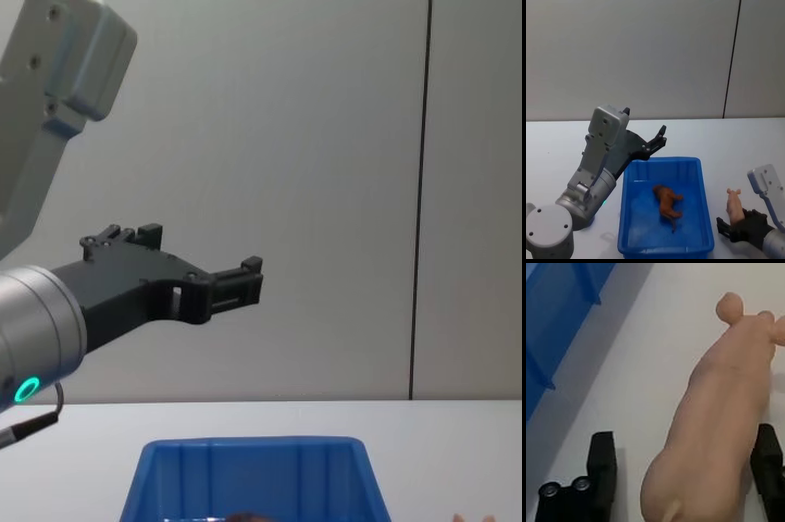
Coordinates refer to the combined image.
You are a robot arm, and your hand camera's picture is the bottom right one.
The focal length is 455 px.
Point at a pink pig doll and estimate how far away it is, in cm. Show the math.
Location: (713, 411)
Endpoints: (677, 408), (756, 432)
Size in the image = √((756 − 677)² + (432 − 408)²) = 83 px
Actual size ≈ 2.6 cm
Distance from the camera = focal length × actual size / size in the image = 455 × 2.6 / 83 = 14.3 cm
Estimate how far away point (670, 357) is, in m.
0.210
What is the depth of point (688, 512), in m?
0.125
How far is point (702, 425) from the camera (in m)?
0.137
